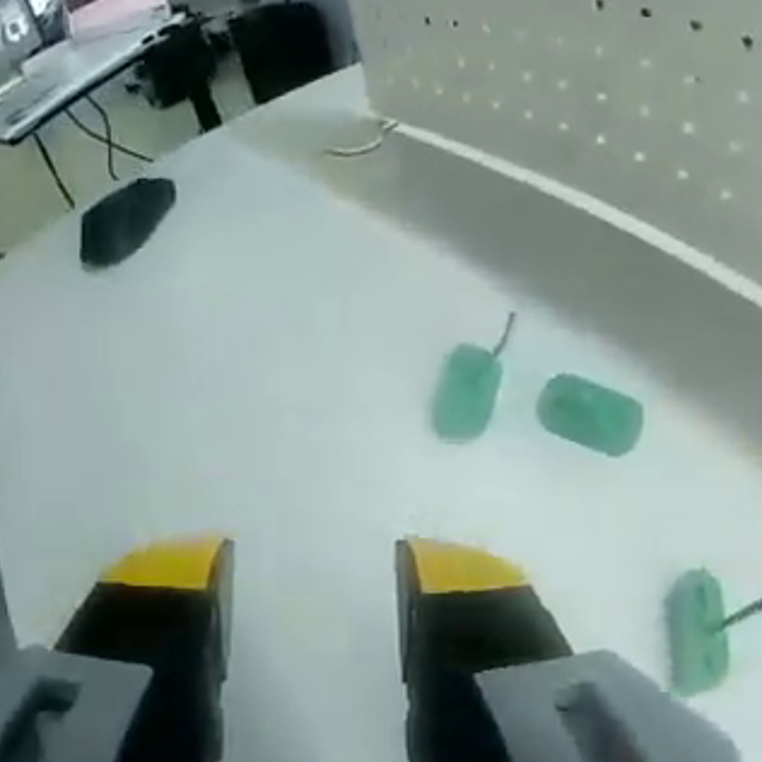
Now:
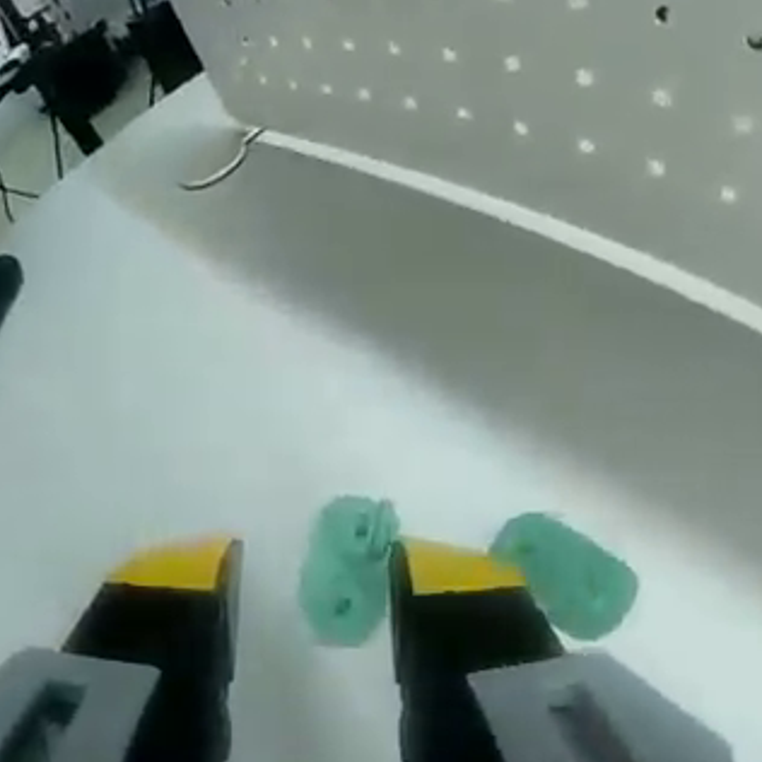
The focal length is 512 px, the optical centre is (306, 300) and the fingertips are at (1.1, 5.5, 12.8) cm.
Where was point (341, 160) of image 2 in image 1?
[469, 155]
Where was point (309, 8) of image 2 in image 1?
[460, 28]
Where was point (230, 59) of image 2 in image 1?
[385, 58]
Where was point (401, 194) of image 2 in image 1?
[523, 191]
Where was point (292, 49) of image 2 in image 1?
[441, 59]
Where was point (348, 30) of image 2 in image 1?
[491, 52]
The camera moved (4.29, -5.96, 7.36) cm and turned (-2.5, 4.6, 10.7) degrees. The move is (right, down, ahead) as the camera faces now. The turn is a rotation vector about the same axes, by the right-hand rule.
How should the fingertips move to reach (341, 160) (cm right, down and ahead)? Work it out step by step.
Same point in image 1: (469, 155)
Lens distortion: too large to triangulate
Estimated depth ≈ 27.0 cm
Right of the camera ≈ 1.9 cm
Down from the camera ≈ -7.6 cm
From the fingertips = (right, down, depth) - fingertips = (1.9, -7.6, 27.0) - (1.1, 5.5, 12.8) = (0.8, -13.1, 14.2) cm
Between the fingers? no
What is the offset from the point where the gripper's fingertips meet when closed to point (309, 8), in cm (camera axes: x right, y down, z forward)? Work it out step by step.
Same point in image 1: (460, 28)
Lens distortion: too large to triangulate
Estimated depth ≈ 19.3 cm
Right of the camera ≈ 0.1 cm
Down from the camera ≈ -12.5 cm
From the fingertips = (right, down, depth) - fingertips = (0.1, -12.5, 19.3) - (1.1, 5.5, 12.8) = (-1.0, -18.0, 6.5) cm
Between the fingers? no
